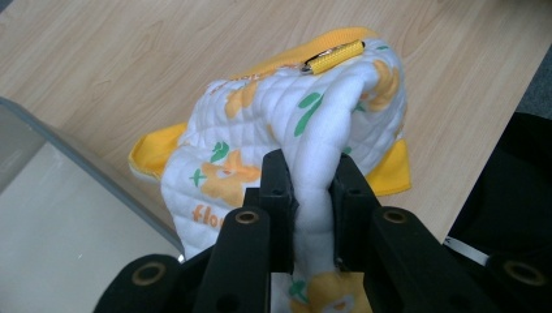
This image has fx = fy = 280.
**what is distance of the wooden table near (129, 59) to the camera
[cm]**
Estimated at 34 cm.

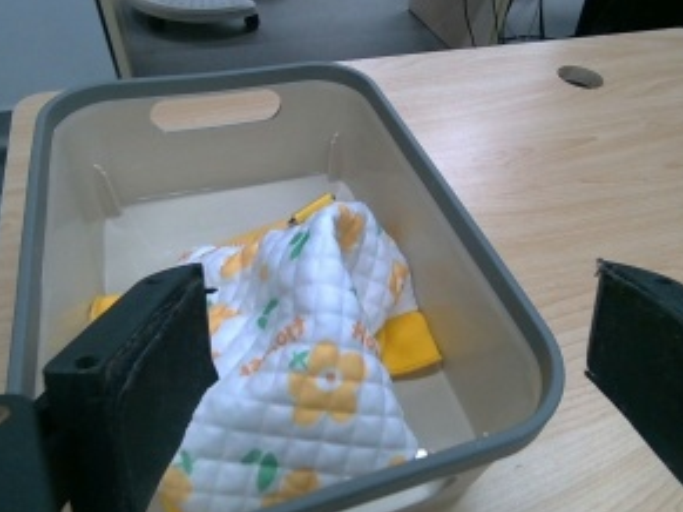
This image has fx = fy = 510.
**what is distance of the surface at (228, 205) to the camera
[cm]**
Estimated at 36 cm.

